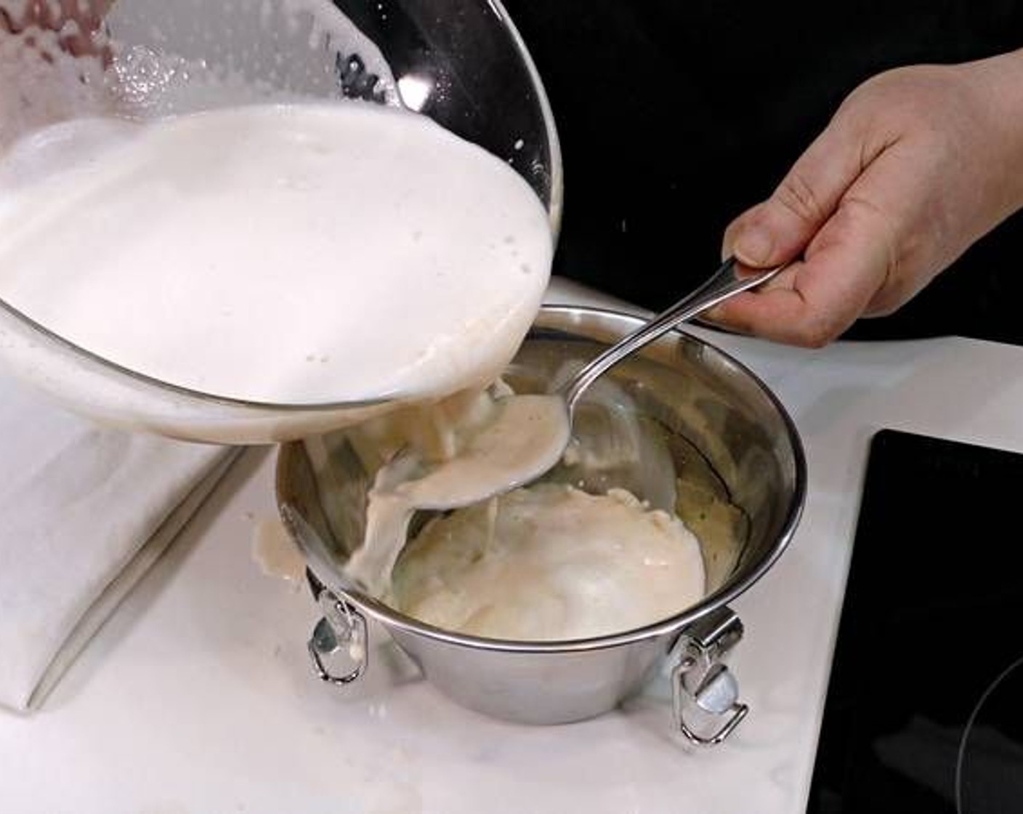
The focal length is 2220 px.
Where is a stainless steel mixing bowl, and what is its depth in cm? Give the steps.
Location: (604, 668)
Endpoints: (317, 626), (804, 467)
Size in the image = √((804 - 317)² + (626 - 467)²) = 512 px
Physical size ≈ 18.3 cm
Distance = focal length × physical size / size in the image = 2220 × 18.3 / 512 = 79.3 cm
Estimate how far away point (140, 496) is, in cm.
83.7
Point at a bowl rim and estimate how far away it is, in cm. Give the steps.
Location: (573, 645)
Endpoints: (323, 588), (806, 473)
Size in the image = √((806 - 323)² + (588 - 473)²) = 497 px
Physical size ≈ 16.7 cm
Distance = focal length × physical size / size in the image = 2220 × 16.7 / 497 = 74.6 cm
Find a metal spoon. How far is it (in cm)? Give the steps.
Location: (556, 427)
Endpoints: (393, 535), (779, 270)
Size in the image = √((779 - 393)² + (535 - 270)²) = 468 px
Physical size ≈ 17.0 cm
Distance = focal length × physical size / size in the image = 2220 × 17.0 / 468 = 80.6 cm
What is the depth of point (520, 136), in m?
0.76
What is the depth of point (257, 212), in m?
0.74
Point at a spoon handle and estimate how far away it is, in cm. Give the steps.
Location: (665, 323)
Endpoints: (563, 390), (786, 263)
Size in the image = √((786 - 563)² + (390 - 263)²) = 257 px
Physical size ≈ 9.3 cm
Distance = focal length × physical size / size in the image = 2220 × 9.3 / 257 = 80.3 cm
